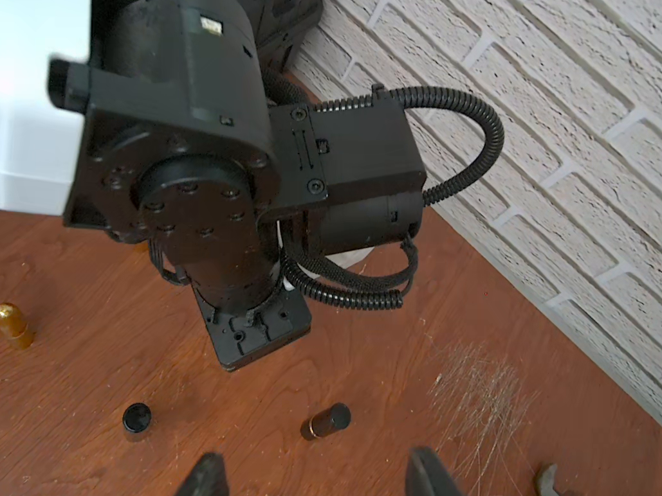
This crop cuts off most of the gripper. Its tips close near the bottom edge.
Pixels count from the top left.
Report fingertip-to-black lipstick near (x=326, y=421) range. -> 306 mm
